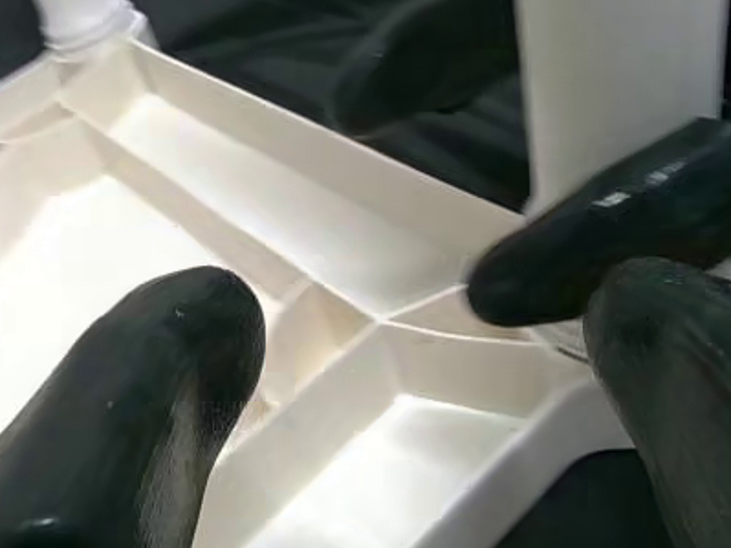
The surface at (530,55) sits thirteen centimetres from the camera.
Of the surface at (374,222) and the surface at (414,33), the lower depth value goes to the surface at (414,33).
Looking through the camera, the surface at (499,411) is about eighteen centimetres away.
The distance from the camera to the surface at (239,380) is nine centimetres.
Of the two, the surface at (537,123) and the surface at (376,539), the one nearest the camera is the surface at (537,123).
